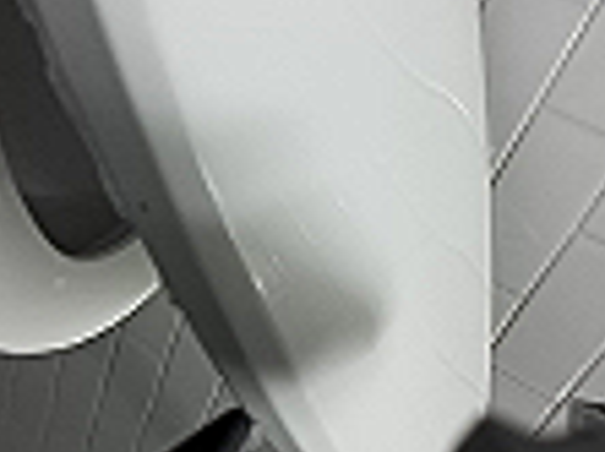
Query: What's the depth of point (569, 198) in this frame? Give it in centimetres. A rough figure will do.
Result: about 38 cm
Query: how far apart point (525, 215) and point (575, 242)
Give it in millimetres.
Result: about 43 mm
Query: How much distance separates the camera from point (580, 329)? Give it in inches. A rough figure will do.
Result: about 16 in
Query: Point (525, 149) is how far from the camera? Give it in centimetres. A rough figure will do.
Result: about 39 cm
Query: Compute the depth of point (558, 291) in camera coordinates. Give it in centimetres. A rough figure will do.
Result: about 40 cm
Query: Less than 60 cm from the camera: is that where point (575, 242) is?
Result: yes
